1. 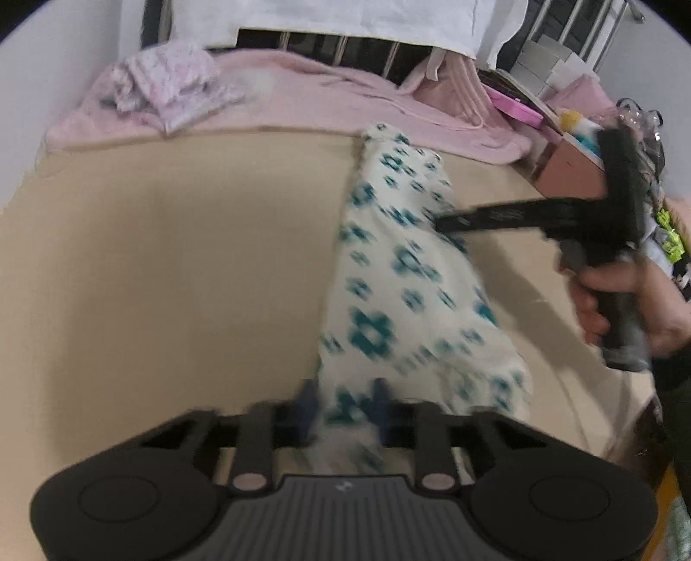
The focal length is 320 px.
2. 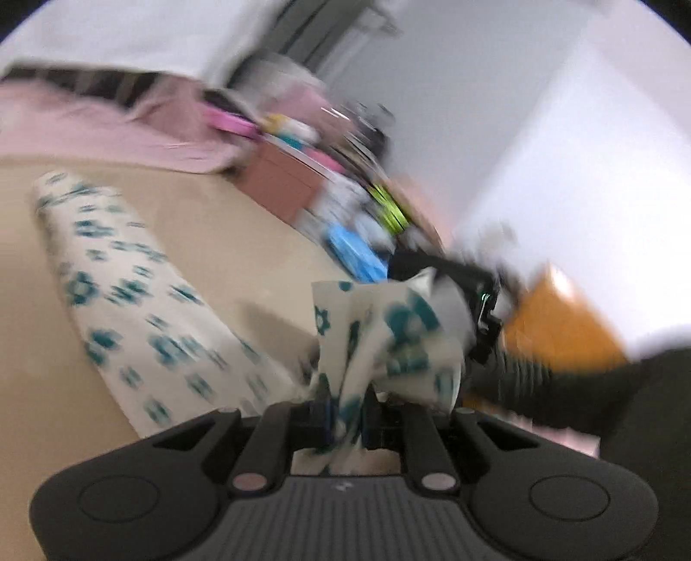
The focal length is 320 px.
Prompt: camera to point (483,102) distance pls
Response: 100.9 centimetres

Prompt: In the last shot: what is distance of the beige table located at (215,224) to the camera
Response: 45.6 centimetres

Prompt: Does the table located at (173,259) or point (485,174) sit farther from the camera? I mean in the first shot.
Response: point (485,174)

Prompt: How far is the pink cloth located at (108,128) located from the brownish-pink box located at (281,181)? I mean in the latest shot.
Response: 43.2 centimetres

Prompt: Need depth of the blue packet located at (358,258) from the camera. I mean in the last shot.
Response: 62.1 centimetres

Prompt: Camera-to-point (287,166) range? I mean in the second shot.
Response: 63.2 centimetres

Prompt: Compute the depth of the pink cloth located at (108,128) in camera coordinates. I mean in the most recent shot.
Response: 47.1 centimetres

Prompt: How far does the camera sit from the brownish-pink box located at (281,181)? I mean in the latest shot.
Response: 64.3 centimetres

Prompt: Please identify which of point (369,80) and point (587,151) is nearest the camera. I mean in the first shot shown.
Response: point (587,151)

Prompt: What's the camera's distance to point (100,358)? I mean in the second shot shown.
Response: 17.2 centimetres

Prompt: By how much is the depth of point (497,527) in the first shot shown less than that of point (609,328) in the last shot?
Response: 124.3 centimetres

